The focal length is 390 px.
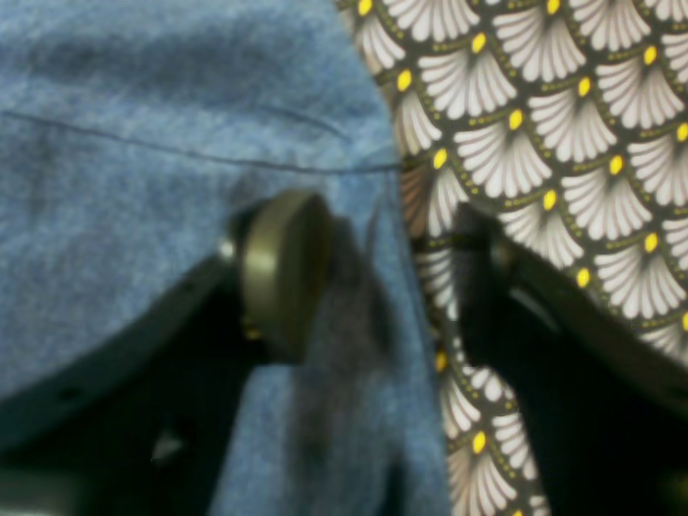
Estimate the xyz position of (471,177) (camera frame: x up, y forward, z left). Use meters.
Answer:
(0.026, 0.122, -0.041)

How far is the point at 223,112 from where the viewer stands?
111mm

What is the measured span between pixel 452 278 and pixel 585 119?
0.070 m

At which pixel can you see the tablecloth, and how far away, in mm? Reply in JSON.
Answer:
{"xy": [638, 144], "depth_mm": 123}

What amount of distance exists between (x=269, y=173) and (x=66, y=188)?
52 millimetres

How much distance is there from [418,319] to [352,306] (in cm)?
2.0

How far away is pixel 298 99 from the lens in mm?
110

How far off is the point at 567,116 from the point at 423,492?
0.128 metres

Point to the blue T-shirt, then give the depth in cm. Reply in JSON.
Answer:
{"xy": [100, 179], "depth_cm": 10.9}

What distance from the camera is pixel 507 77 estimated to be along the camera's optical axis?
0.123 metres

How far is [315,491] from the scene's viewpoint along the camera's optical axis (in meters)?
0.115

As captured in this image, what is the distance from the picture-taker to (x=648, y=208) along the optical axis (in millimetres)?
122

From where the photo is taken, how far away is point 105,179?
10.9 centimetres

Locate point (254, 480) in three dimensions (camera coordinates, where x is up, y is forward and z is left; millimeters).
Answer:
(-62, 112, 24)

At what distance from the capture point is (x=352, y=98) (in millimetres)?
108

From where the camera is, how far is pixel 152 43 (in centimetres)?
11.3
